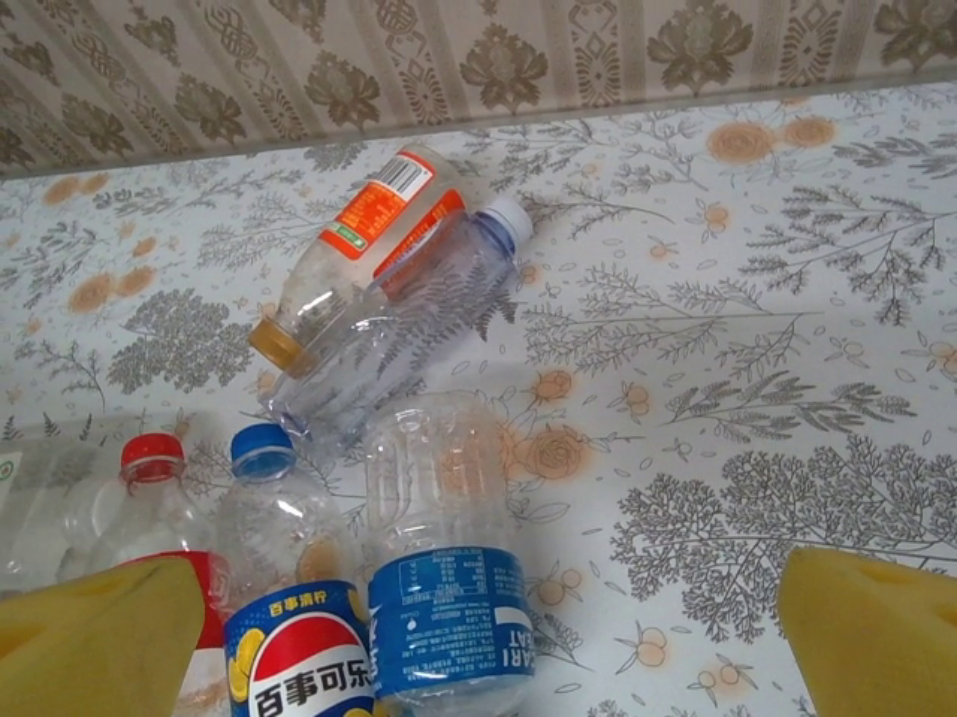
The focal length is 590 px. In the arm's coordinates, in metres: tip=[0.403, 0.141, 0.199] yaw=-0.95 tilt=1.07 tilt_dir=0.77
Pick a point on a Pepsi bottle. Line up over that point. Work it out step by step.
Pepsi bottle: at (292, 650)
Going straight down, the gripper lands at: (600, 689)
Gap right in the image ≈ -0.108 m
Gap up in the image ≈ 0.012 m
Image right, in the arm's axes = (cos(yaw), sin(yaw)) = (cos(-0.95), sin(-0.95)) = (0.582, -0.813)
Image up, in the arm's axes = (-sin(yaw), cos(yaw)) = (0.813, 0.582)
Move = gap right * image right + gap up * image up = -0.108 * (0.582, -0.813) + 0.012 * (0.813, 0.582) = (-0.053, 0.095) m
New position = tip + move = (0.403, 0.141) + (-0.053, 0.095) = (0.350, 0.236) m
Length of the move = sqrt((-0.053)^2 + 0.095^2) = 0.109 m
Already lined up (within 0.02 m)? 0.109 >= 0.02, so no
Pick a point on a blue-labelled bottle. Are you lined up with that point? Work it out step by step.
Blue-labelled bottle: at (444, 598)
Going straight down, the gripper lands at: (600, 689)
Gap right in the image ≈ -0.047 m
Gap up in the image ≈ 0.026 m
Image right, in the arm's axes = (cos(yaw), sin(yaw)) = (cos(-0.95), sin(-0.95)) = (0.582, -0.813)
Image up, in the arm's axes = (-sin(yaw), cos(yaw)) = (0.813, 0.582)
Move = gap right * image right + gap up * image up = -0.047 * (0.582, -0.813) + 0.026 * (0.813, 0.582) = (-0.006, 0.053) m
New position = tip + move = (0.403, 0.141) + (-0.006, 0.053) = (0.397, 0.194) m
Length of the move = sqrt((-0.006)^2 + 0.053^2) = 0.053 m
Lined up (within 0.02 m)? 0.053 >= 0.02, so no
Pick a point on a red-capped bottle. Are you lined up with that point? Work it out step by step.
Red-capped bottle: at (150, 493)
Going straight down, the gripper lands at: (600, 689)
Gap right in the image ≈ -0.219 m
Gap up in the image ≈ 0.095 m
Image right, in the arm's axes = (cos(yaw), sin(yaw)) = (cos(-0.95), sin(-0.95)) = (0.582, -0.813)
Image up, in the arm's axes = (-sin(yaw), cos(yaw)) = (0.813, 0.582)
Move = gap right * image right + gap up * image up = -0.219 * (0.582, -0.813) + 0.095 * (0.813, 0.582) = (-0.050, 0.233) m
New position = tip + move = (0.403, 0.141) + (-0.050, 0.233) = (0.353, 0.374) m
Length of the move = sqrt((-0.050)^2 + 0.233^2) = 0.238 m
Lined up (within 0.02 m)? 0.238 >= 0.02, so no
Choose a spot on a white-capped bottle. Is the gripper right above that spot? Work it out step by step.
White-capped bottle: at (411, 314)
Going straight down, the gripper lands at: (600, 689)
Gap right in the image ≈ -0.085 m
Gap up in the image ≈ 0.198 m
Image right, in the arm's axes = (cos(yaw), sin(yaw)) = (cos(-0.95), sin(-0.95)) = (0.582, -0.813)
Image up, in the arm's axes = (-sin(yaw), cos(yaw)) = (0.813, 0.582)
Move = gap right * image right + gap up * image up = -0.085 * (0.582, -0.813) + 0.198 * (0.813, 0.582) = (0.112, 0.184) m
New position = tip + move = (0.403, 0.141) + (0.112, 0.184) = (0.515, 0.325) m
Length of the move = sqrt(0.112^2 + 0.184^2) = 0.215 m
Lined up (within 0.02 m)? 0.215 >= 0.02, so no
